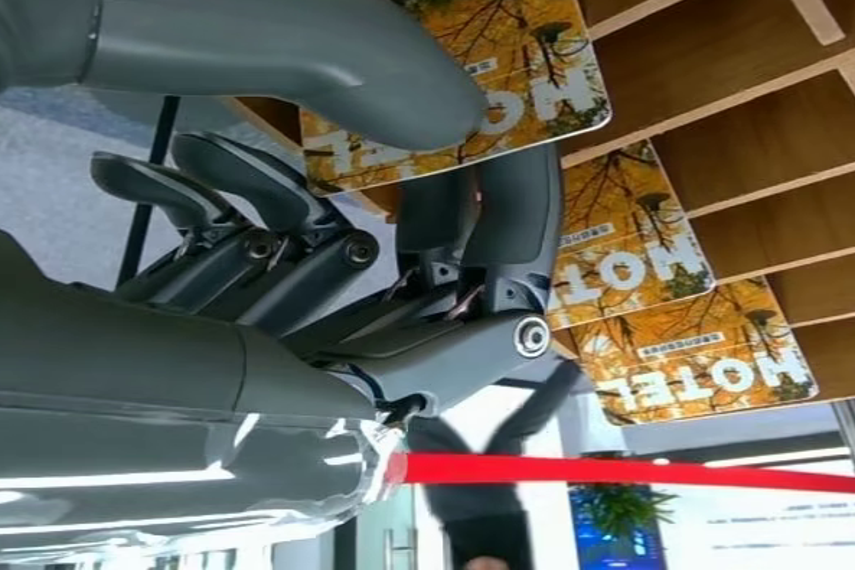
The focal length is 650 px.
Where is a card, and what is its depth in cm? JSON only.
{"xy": [697, 357], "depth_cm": 18.9}
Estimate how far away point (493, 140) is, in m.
0.125
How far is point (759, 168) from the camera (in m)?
0.149
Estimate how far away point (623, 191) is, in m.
0.160
